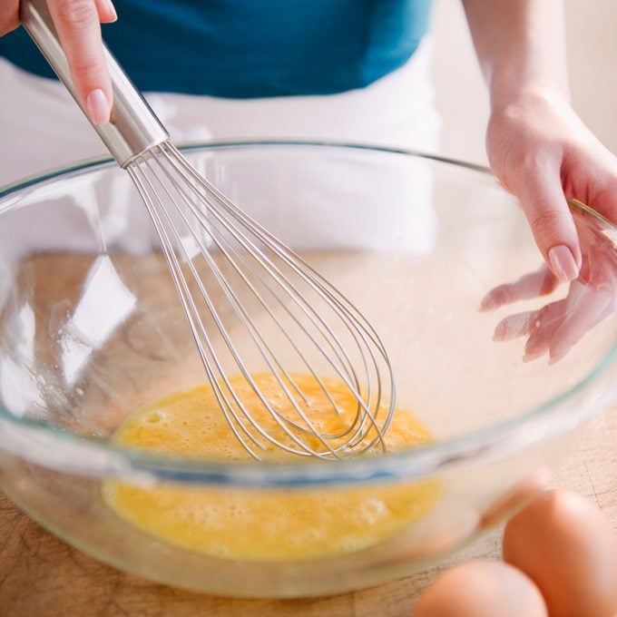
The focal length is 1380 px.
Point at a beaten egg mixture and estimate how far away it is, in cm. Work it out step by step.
Location: (263, 508)
Edges: (108, 481), (437, 497)
Size in the image = sqrt((437 - 108)**2 + (497 - 481)**2) = 329 px
Real size ~ 12.9 cm
Depth = focal length * real size / size in the image = 1380 * 12.9 / 329 = 54.1 cm
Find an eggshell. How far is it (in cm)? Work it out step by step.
Location: (481, 593)
Edges: (421, 597), (539, 592)
Size in the image = sqrt((539 - 421)**2 + (597 - 592)**2) = 118 px
Real size ~ 4.3 cm
Depth = focal length * real size / size in the image = 1380 * 4.3 / 118 = 50.3 cm
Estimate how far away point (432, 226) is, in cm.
69.7
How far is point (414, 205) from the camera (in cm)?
69.4
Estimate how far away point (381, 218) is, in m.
0.71
